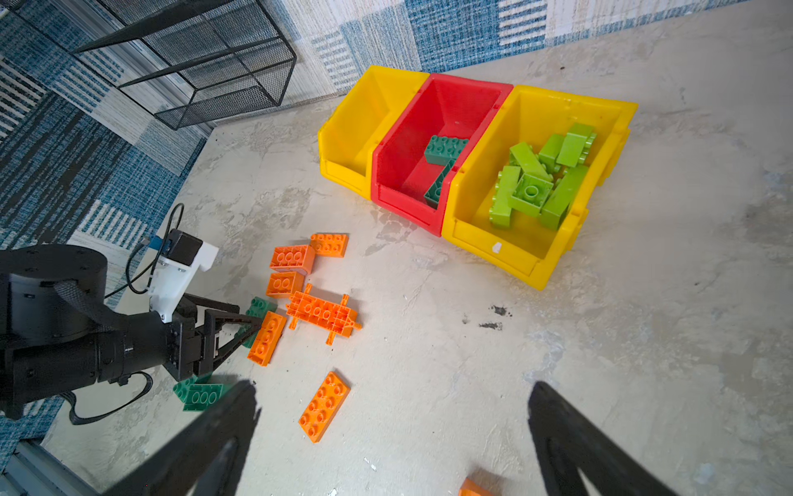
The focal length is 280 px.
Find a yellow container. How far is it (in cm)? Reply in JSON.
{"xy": [538, 112], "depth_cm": 32.0}
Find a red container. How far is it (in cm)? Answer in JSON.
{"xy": [452, 109], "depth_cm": 40.2}
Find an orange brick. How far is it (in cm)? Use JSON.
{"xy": [328, 398], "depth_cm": 32.2}
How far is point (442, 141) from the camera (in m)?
0.395
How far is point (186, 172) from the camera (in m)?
0.766
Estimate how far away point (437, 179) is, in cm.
36.8
